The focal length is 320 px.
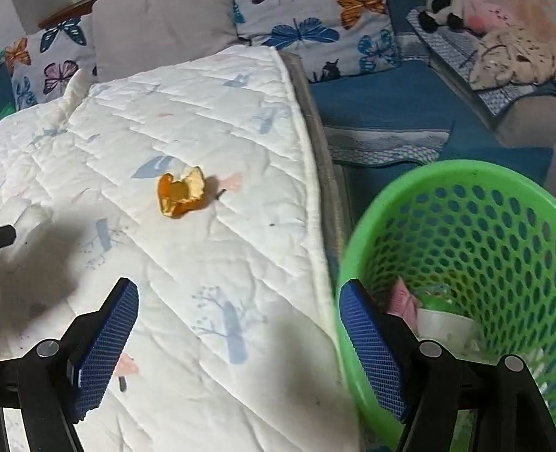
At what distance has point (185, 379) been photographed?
0.188m

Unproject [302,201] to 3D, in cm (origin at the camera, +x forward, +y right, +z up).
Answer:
(27.2, 2.1, 2.1)

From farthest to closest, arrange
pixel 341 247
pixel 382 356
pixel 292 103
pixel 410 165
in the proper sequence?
pixel 410 165
pixel 292 103
pixel 341 247
pixel 382 356

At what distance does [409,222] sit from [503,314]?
19.8 cm

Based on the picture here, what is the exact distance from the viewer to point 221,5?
0.911 metres

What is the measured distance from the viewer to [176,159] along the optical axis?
332mm

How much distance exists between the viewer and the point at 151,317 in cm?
21.9

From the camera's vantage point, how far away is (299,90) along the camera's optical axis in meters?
0.411

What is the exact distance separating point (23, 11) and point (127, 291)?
1.901m

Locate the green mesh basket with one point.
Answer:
(497,186)

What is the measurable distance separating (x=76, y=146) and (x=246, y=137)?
0.260 meters

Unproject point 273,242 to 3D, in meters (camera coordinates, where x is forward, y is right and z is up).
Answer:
(0.250, -0.003, -0.013)

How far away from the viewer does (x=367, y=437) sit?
162 mm

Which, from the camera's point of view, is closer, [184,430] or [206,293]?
[184,430]

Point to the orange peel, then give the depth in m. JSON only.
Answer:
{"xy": [181, 191], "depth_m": 0.275}

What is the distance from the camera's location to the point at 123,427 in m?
0.165

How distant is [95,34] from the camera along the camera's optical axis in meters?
0.949

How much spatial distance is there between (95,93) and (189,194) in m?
0.416

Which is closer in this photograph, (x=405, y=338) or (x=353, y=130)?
(x=405, y=338)
